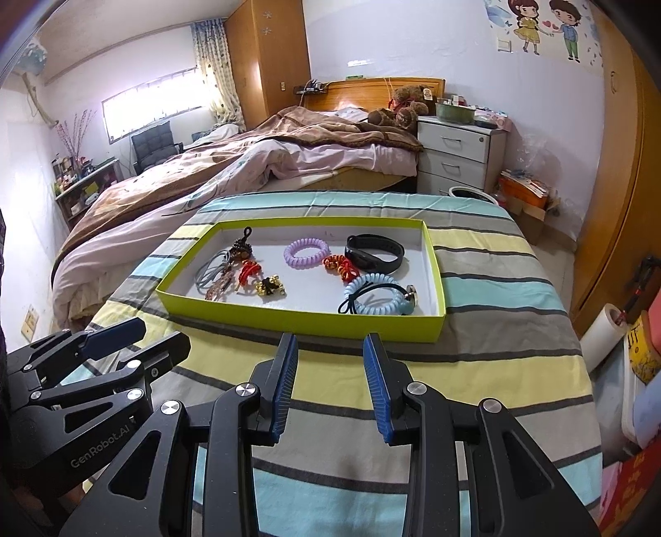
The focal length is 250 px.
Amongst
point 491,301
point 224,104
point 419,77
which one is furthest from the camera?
point 224,104

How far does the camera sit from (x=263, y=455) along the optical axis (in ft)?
0.444

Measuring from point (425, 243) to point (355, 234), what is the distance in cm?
8.6

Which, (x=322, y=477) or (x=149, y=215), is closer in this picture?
(x=322, y=477)

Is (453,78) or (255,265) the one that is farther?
(453,78)

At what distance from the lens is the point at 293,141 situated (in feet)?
3.070

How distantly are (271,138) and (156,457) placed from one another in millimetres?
1044

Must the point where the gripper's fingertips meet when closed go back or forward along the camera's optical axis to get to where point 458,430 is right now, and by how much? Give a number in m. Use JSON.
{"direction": "back", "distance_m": 0.066}

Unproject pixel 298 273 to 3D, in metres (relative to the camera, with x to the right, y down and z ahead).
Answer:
(-0.033, -0.004, 0.274)

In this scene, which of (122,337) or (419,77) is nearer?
(122,337)

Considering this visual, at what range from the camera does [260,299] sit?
0.249 meters

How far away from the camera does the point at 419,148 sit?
3.678ft

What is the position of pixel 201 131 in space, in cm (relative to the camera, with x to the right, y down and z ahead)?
(-143.8, -165.3, 228.0)

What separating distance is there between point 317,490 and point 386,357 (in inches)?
4.08

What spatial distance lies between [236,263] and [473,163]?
45.89 inches

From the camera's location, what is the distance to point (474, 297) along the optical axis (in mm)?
222

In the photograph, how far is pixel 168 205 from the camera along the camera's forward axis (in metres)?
0.640

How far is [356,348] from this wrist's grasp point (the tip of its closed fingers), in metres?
0.075

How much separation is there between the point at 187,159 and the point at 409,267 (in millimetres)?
1700

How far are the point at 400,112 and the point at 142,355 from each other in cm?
140.8

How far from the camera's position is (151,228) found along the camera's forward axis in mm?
580

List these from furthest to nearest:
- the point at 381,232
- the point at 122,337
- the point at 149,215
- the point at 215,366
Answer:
the point at 149,215, the point at 381,232, the point at 215,366, the point at 122,337

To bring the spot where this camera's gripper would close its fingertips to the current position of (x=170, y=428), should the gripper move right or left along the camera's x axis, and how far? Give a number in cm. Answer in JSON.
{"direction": "left", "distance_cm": 4.8}

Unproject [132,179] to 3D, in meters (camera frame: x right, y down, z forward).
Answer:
(-1.497, -0.747, 1.405)

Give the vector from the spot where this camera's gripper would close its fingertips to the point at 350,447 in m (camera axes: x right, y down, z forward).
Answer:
(0.013, 0.074, 0.008)

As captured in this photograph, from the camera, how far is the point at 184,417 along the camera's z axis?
0.065 meters

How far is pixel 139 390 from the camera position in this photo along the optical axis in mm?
75
